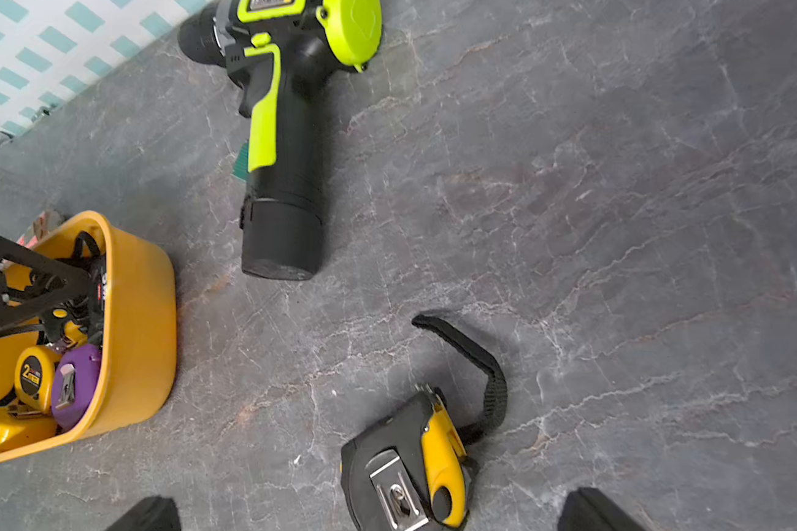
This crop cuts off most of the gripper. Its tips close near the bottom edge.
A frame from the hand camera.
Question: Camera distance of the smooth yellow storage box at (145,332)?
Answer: 12.1 in.

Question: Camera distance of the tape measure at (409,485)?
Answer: 7.5 in.

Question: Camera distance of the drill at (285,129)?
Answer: 10.2 in.

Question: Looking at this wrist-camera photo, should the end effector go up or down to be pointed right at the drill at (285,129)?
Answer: Up.

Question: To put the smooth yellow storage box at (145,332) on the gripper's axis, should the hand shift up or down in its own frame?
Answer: Down.

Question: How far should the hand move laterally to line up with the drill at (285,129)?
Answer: Left: 2.1 in.

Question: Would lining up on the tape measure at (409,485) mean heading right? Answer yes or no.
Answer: Yes.

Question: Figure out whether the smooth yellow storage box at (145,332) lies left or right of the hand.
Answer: Left.

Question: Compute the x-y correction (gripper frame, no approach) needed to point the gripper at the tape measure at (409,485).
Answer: Right: 0.7 in / down: 2.8 in.

